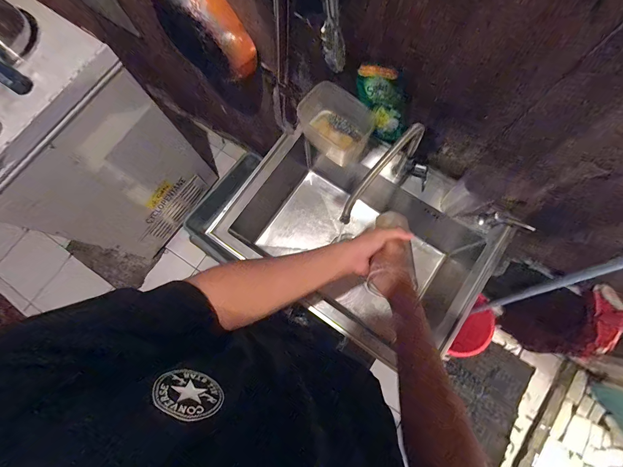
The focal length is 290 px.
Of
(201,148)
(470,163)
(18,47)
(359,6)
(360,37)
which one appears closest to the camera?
(359,6)

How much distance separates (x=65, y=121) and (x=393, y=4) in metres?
0.800

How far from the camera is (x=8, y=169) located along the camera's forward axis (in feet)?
2.293

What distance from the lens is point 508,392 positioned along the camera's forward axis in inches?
48.69

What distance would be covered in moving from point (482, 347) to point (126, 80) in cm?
145.6

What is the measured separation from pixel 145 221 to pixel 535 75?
1.322 meters

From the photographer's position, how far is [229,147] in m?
1.528

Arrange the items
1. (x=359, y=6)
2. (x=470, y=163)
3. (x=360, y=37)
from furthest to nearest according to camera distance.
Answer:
(x=470, y=163) → (x=360, y=37) → (x=359, y=6)

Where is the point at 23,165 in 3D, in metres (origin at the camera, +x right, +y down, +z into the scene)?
(-0.719, -0.171, 0.724)

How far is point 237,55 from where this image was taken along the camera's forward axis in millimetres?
750

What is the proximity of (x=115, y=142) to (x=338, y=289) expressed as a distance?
0.816m

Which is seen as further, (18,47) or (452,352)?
(452,352)

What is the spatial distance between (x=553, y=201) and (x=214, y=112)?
4.662ft

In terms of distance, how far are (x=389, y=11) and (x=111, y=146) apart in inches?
33.75

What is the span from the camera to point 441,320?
669mm

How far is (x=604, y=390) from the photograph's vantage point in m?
1.198

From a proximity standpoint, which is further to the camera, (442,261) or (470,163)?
(442,261)

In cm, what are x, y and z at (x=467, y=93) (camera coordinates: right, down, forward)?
(29.0, -26.0, 53.8)

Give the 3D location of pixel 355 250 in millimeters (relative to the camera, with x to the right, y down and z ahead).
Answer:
(72, 27, 471)

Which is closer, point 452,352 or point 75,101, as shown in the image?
point 75,101

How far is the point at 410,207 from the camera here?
0.862 meters

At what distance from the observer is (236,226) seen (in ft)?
2.723

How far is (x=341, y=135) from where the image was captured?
744 mm
